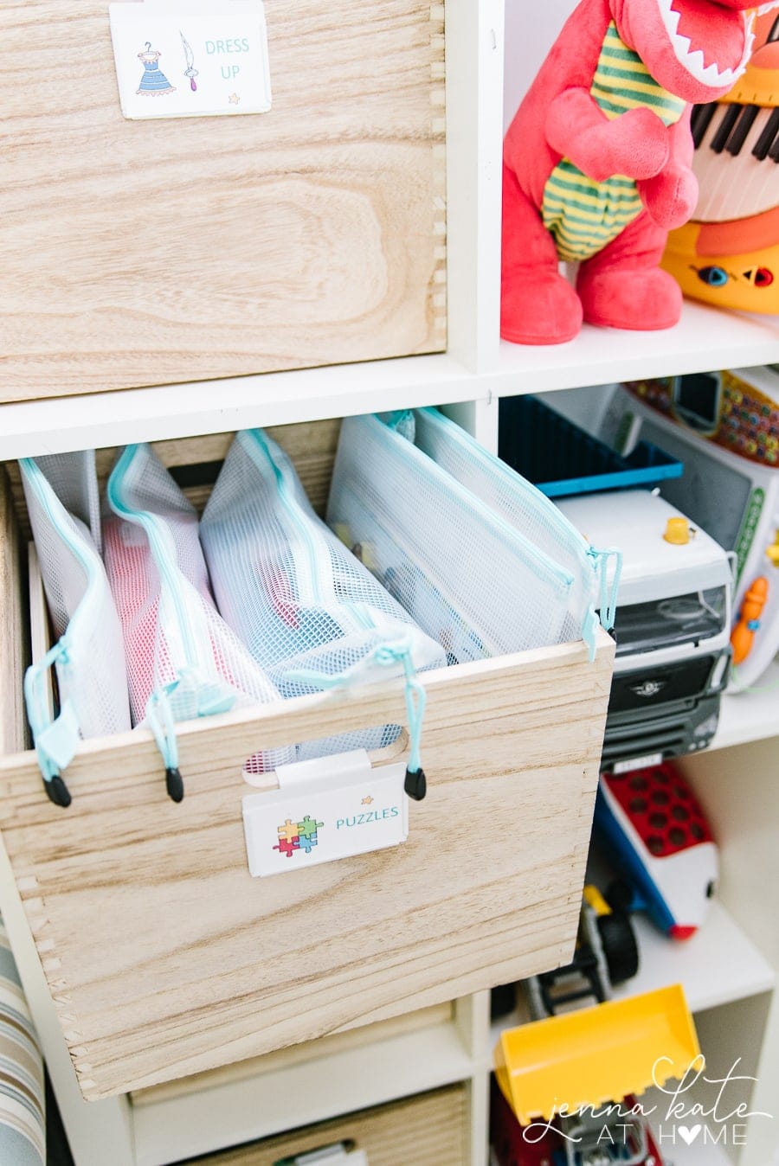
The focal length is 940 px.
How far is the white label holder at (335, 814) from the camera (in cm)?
53.1
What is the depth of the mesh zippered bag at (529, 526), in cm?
60.9
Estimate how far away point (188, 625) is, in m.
0.616
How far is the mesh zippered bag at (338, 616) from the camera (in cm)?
64.8
